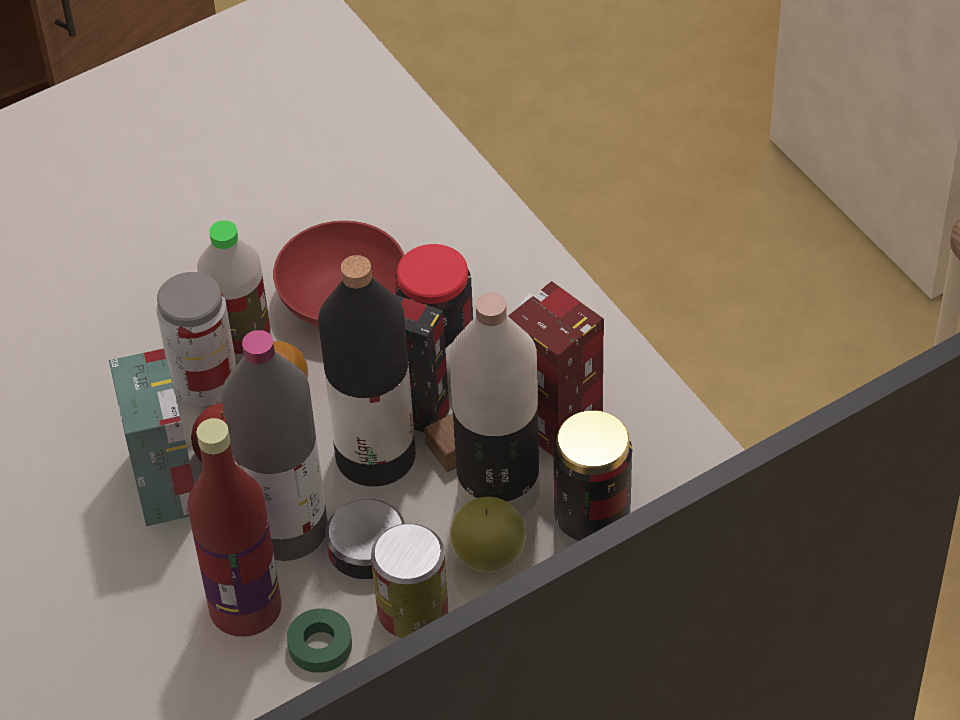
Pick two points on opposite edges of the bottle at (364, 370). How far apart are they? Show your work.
True span ≈ 8.5 cm
Edge pixels: (325, 375), (408, 365)
Apparent span = √((408 - 325)² + (375 - 365)²) = 84 px
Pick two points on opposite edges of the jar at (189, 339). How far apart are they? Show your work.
True span ≈ 7.3 cm
Edge pixels: (163, 345), (230, 332)
Apparent span = √((230 - 163)² + (345 - 332)²) = 68 px
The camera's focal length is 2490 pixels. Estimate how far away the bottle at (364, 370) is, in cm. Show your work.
Distance = focal length × true span / apparent span = 2490 × 8.5 / 84 = 252.0 cm
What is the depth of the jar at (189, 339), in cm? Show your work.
Distance = focal length × true span / apparent span = 2490 × 7.3 / 68 = 267.3 cm
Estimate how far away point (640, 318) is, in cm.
391.4
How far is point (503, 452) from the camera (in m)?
2.553
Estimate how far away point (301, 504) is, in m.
2.564
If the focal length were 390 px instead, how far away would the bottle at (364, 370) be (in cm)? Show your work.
Distance = focal length × true span / apparent span = 390 × 8.5 / 84 = 39.5 cm
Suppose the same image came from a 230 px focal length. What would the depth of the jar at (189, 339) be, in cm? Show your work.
Distance = focal length × true span / apparent span = 230 × 7.3 / 68 = 24.7 cm
